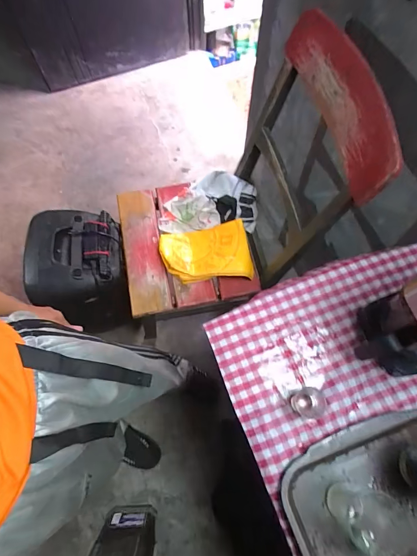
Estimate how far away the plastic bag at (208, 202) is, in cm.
96.5
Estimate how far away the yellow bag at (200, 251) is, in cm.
90.0
